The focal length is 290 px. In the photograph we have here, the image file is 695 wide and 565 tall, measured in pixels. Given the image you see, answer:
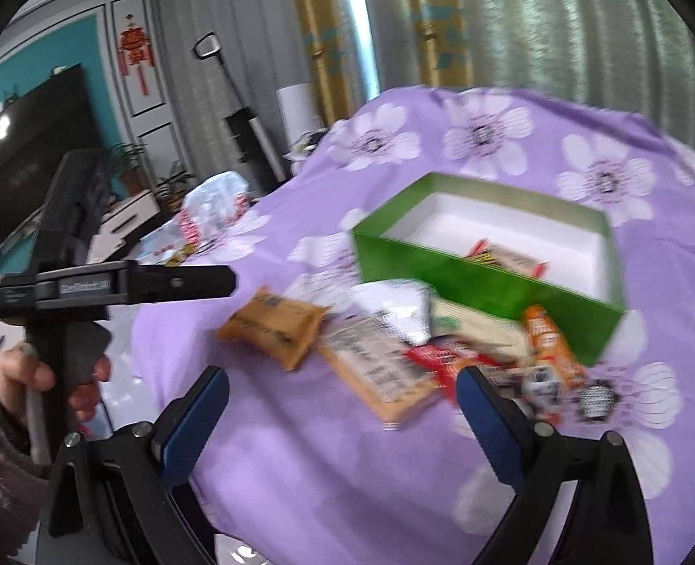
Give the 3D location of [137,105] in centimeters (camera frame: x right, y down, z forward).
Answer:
(-163.2, -139.7, 145.9)

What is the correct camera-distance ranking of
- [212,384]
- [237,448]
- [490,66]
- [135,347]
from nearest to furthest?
[212,384]
[237,448]
[135,347]
[490,66]

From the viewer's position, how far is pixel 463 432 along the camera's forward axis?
17.4 cm

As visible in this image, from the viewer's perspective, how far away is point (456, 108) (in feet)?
1.70

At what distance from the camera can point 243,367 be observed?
25.1 cm

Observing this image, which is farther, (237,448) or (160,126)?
(160,126)

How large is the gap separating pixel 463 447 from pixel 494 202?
32.1 cm

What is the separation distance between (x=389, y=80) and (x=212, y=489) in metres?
1.27

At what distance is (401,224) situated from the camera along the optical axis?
1.195 ft

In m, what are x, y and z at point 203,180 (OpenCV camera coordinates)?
(-1.242, -0.885, 2.143)

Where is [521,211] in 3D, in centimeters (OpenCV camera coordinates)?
(23.8, -9.8, 33.2)

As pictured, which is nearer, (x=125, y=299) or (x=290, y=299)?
(x=125, y=299)

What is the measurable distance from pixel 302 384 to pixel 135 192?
2.27 meters

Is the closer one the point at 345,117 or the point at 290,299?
the point at 290,299

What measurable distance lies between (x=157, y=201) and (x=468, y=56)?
7.050 ft

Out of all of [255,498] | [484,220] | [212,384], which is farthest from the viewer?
[484,220]

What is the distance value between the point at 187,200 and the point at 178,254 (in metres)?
0.17

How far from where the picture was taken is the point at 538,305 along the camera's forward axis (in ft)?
0.64

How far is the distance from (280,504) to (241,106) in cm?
153.5

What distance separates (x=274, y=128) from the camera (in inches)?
55.66

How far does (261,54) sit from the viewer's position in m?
1.12

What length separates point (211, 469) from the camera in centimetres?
17.4

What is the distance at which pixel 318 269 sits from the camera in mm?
362
